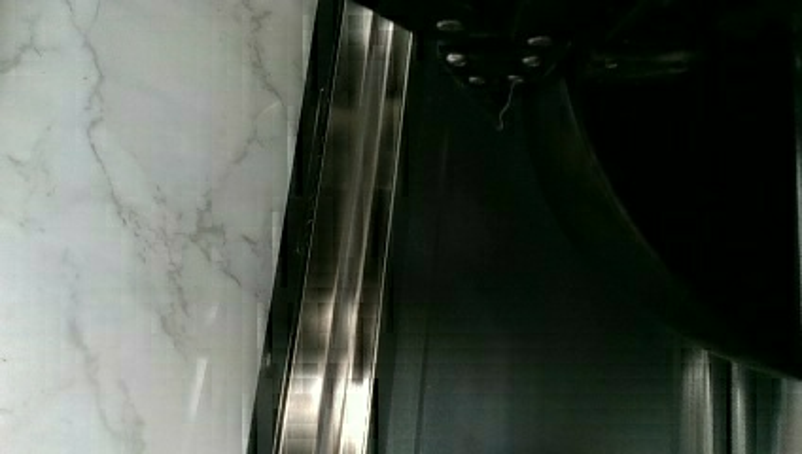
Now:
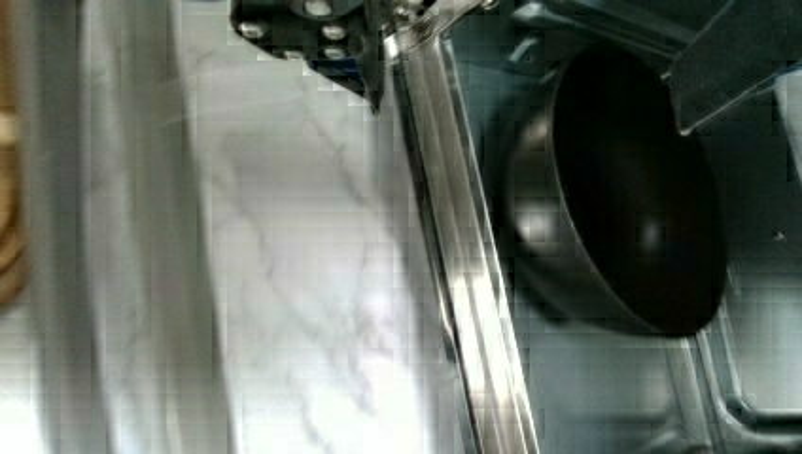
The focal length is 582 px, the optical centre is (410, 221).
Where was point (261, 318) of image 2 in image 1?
[62, 172]
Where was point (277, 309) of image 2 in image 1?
[88, 168]
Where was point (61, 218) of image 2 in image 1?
out of view
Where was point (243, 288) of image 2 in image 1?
[49, 129]
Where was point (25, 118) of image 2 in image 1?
out of view
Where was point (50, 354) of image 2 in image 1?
out of view
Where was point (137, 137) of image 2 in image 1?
out of view
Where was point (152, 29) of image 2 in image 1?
out of view
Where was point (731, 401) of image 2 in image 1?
out of view
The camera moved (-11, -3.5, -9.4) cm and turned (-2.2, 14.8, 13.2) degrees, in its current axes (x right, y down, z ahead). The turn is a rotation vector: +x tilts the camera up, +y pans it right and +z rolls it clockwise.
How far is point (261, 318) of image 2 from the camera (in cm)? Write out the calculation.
Match in image 1: (62, 172)
Lens distortion: small
With the camera's turn undone = (62, 172) rotated by (2.2, -14.8, -13.2) degrees = (-191, 255)
Disparity in x = -191 - 261 = -452 px
Pixels from centre = -191 - 410 = -601 px
Depth = (focal length * move right - pixels from centre * move ahead) / disparity = (582 * (-11) - (-601) * (-9.4)) / (-452) = (-6402 - 5649.4) / (-452) = -12051.4 / (-452) = 26.7 cm
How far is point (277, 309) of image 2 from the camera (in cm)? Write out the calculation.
Match in image 1: (88, 168)
Lens distortion: small
With the camera's turn undone = (88, 168) rotated by (2.2, -14.8, -13.2) degrees = (-155, 243)
Disparity in x = -155 - 277 = -432 px
Pixels from centre = -155 - 410 = -565 px
Depth = (focal length * move right - pixels from centre * move ahead) / disparity = (582 * (-11) - (-565) * (-9.4)) / (-432) = (-6402 - 5311) / (-432) = -11713 / (-432) = 27.1 cm
